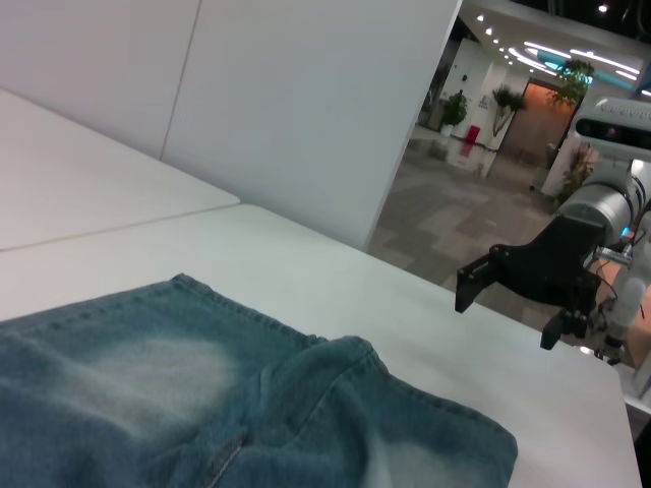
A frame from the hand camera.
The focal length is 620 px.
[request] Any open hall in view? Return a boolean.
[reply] true
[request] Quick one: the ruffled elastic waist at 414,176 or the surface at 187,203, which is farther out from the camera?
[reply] not in the image
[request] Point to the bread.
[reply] not in the image
